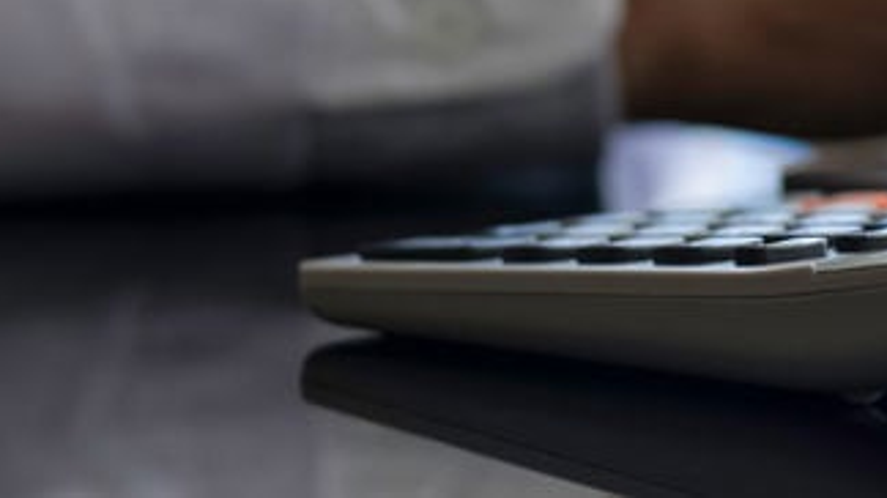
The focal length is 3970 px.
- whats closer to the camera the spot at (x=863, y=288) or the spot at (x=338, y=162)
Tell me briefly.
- The spot at (x=863, y=288), by the look of it.
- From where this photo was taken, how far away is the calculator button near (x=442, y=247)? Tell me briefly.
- Its depth is about 59.5 cm.
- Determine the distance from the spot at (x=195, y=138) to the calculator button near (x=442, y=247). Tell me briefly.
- Just about 20.8 cm.
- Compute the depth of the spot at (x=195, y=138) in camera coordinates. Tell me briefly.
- Depth: 79.1 cm.
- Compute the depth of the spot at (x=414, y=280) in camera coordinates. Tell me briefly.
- It's roughly 58.9 cm from the lens.
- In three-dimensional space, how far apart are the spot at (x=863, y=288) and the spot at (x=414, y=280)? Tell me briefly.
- Just about 9.6 cm.
